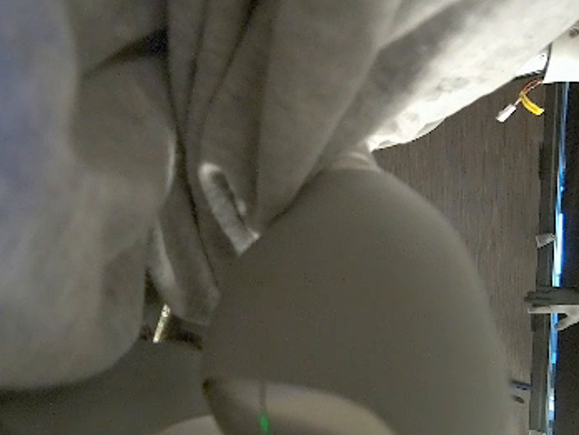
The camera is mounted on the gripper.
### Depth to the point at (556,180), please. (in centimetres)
182.6

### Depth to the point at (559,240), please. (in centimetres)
180.4

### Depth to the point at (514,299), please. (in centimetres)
194.9

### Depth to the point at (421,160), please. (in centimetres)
206.3

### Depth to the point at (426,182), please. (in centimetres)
205.8

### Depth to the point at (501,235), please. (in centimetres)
196.7

